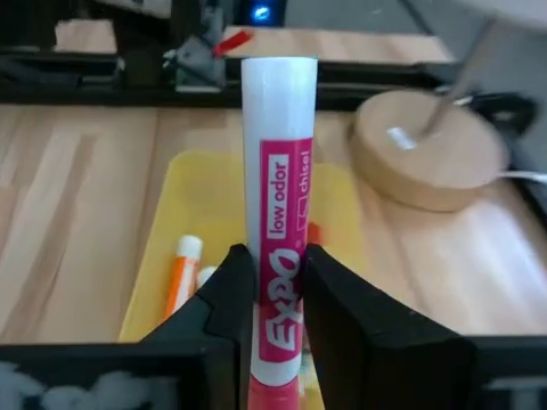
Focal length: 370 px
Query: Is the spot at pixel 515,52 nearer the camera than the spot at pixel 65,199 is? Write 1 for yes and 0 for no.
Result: 0
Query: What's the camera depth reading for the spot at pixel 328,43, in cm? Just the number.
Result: 53.2
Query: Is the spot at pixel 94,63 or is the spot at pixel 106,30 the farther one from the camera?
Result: spot at pixel 106,30
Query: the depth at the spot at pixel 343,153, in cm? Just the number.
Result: 39.3
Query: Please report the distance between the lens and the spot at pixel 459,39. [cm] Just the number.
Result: 252.2
